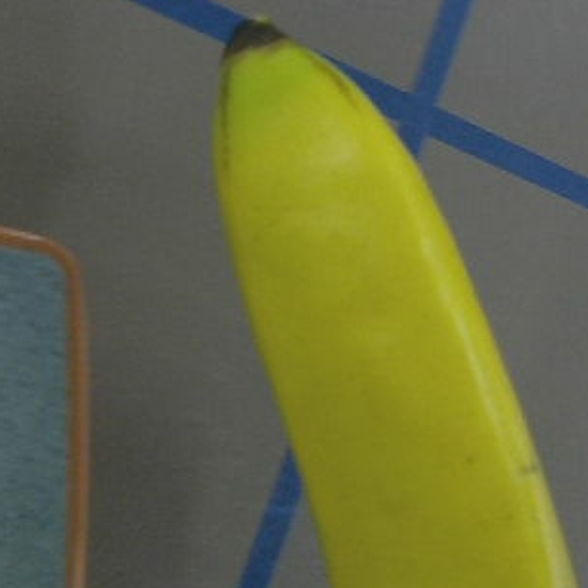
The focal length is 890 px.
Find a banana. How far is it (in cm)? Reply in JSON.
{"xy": [437, 525], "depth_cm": 12.1}
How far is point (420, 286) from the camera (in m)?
0.13
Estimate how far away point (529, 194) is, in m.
0.33
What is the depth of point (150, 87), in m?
0.26
